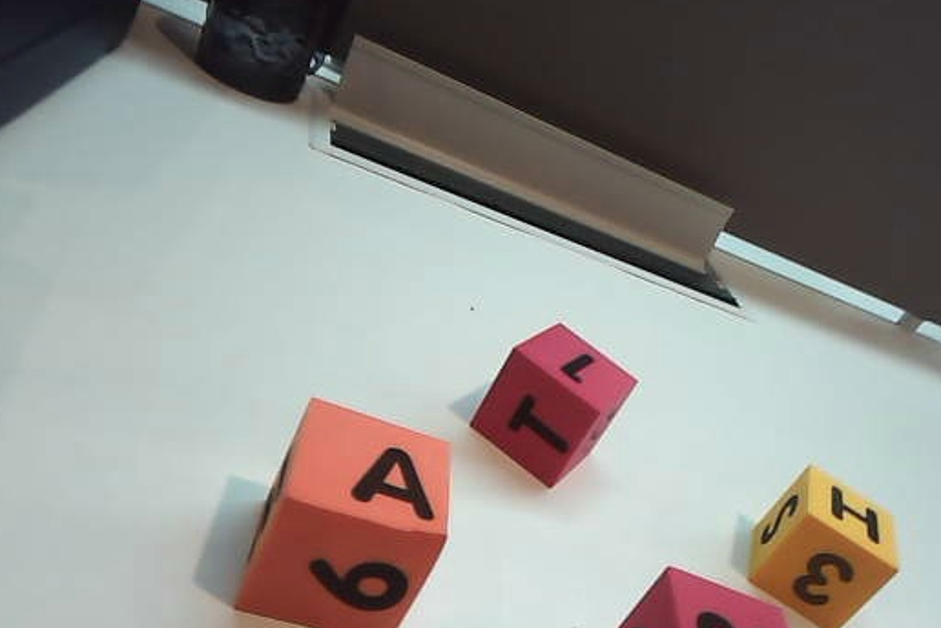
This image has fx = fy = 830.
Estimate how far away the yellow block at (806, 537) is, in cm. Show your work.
True size ≈ 6.5 cm
Opposite edges: (767, 511), (880, 586)
Apparent size = √((880 − 767)² + (586 − 511)²) = 136 px
Distance = focal length × true size ÷ apparent size = 830 × 6.5 ÷ 136 = 39.7 cm
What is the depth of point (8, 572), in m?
0.23
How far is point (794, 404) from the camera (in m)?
0.62
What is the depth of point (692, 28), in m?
0.70
